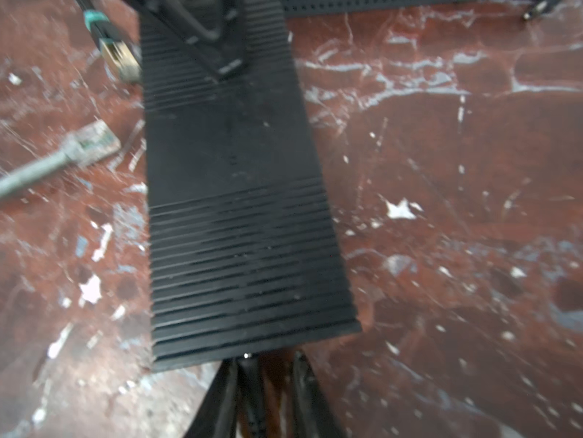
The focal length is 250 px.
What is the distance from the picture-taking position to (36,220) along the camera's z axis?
105 millimetres

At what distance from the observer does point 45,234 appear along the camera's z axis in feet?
0.339

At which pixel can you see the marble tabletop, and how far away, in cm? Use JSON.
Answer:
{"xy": [451, 189], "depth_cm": 12.5}

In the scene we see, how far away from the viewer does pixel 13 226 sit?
0.103 meters

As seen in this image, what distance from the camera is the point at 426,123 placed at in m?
0.133

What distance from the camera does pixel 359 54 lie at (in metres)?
0.142

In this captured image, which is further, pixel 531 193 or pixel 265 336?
pixel 531 193

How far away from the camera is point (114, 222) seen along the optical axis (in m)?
0.108

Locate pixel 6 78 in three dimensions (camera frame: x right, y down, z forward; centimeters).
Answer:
(-16.4, -7.6, 12.3)

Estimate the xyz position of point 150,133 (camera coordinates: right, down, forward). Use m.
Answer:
(-0.056, -0.032, 0.092)

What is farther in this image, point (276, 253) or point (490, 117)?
point (490, 117)

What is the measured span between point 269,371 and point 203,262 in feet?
0.166

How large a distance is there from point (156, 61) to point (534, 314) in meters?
0.186

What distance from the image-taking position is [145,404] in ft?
0.296

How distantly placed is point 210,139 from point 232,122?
0.011 m

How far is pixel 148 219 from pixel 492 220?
14.5cm

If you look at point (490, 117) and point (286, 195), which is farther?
point (490, 117)

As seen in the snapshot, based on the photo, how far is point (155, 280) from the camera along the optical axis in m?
0.077
